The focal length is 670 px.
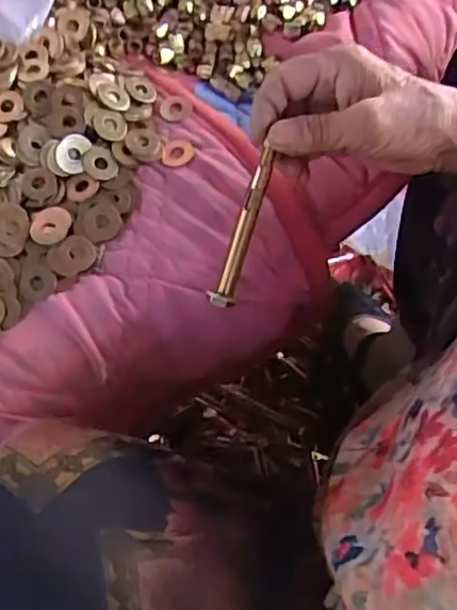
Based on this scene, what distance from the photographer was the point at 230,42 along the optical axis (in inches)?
20.78

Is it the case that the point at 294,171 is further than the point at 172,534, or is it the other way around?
the point at 294,171

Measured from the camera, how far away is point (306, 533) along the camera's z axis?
439 mm

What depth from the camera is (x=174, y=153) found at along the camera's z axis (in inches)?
19.12

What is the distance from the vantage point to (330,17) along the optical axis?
1.712 feet

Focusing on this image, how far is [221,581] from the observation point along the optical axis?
36.1 centimetres

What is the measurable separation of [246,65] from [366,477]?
0.322 metres

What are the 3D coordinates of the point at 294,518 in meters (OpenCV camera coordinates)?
(0.044, 0.142, 0.448)

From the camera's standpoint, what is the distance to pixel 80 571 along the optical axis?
1.050ft

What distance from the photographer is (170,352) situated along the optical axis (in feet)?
1.593

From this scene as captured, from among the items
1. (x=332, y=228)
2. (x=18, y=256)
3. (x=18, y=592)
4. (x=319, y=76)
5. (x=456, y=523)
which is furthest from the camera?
(x=332, y=228)

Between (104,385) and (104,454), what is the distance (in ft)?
0.349

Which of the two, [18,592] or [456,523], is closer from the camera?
[456,523]

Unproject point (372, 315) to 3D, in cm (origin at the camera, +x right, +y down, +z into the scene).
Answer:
(17.3, 1.2, 81.5)

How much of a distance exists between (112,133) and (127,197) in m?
0.049

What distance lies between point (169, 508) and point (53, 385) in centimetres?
12.4

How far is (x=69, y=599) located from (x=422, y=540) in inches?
6.53

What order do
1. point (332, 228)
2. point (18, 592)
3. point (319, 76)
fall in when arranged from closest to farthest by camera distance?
point (18, 592) < point (319, 76) < point (332, 228)

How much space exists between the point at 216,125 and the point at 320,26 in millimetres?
114

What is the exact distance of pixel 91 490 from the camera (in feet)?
1.099

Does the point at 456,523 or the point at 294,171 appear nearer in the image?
the point at 456,523

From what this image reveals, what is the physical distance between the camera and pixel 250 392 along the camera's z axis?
2.549 feet

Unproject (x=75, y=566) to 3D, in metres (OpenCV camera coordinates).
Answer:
(-0.073, 0.125, 0.320)
